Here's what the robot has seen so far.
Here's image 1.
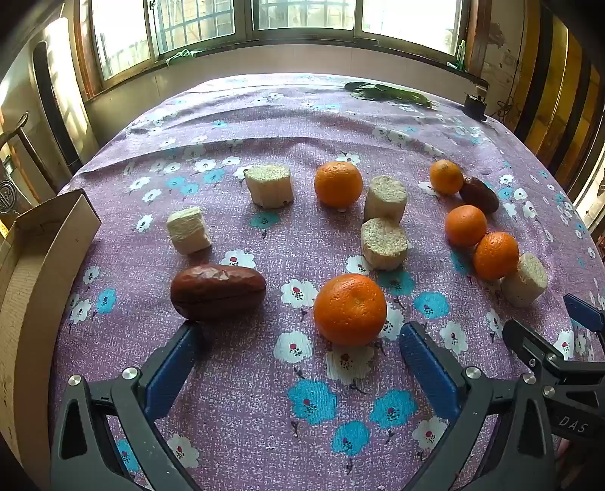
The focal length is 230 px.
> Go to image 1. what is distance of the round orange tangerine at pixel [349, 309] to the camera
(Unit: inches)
3.7
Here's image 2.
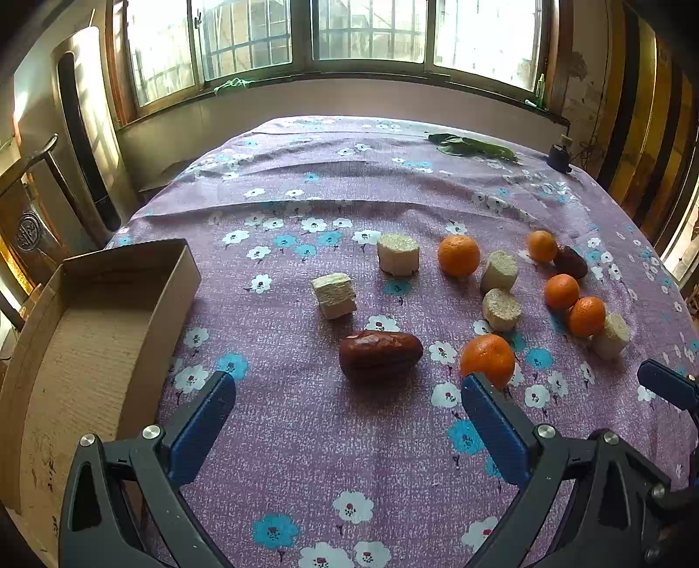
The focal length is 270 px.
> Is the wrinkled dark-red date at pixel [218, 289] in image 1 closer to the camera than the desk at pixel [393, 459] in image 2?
Yep.
